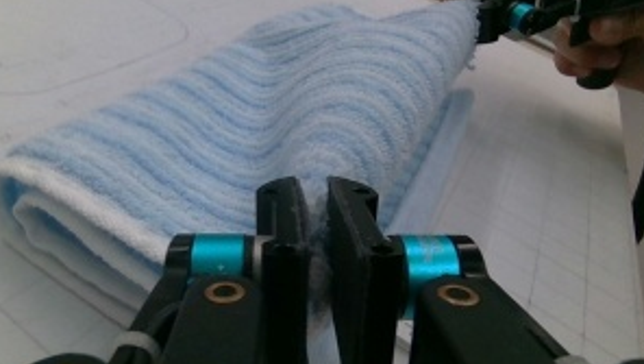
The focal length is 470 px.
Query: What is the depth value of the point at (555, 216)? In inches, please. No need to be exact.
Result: 11 inches.
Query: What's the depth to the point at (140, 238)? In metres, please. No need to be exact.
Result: 0.11 metres.
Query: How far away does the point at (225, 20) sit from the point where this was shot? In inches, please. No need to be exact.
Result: 13 inches.
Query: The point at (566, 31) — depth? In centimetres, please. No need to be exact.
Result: 34 centimetres.
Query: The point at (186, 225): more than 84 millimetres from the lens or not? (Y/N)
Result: Y.
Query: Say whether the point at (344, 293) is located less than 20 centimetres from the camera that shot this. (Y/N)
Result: Y.
